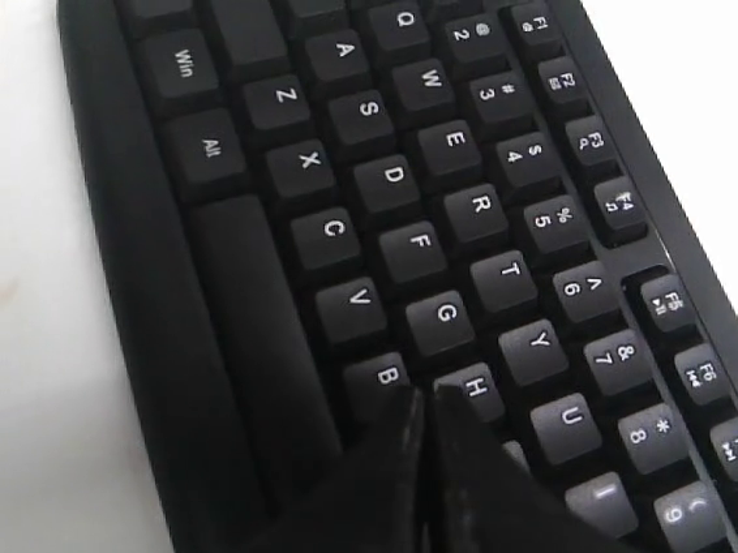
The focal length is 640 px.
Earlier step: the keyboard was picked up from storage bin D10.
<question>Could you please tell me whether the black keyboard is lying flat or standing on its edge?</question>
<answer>Lying flat</answer>
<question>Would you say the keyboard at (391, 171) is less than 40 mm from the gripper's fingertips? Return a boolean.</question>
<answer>False</answer>
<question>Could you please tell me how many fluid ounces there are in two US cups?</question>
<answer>There are 16 US fluid ounces in two US cups.</answer>
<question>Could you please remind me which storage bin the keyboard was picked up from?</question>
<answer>The keyboard was picked up from storage bin D10.</answer>
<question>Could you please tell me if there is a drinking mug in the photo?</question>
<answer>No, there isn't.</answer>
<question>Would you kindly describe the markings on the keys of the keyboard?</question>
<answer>The keys are marked with white letters, numbers and symbols.</answer>
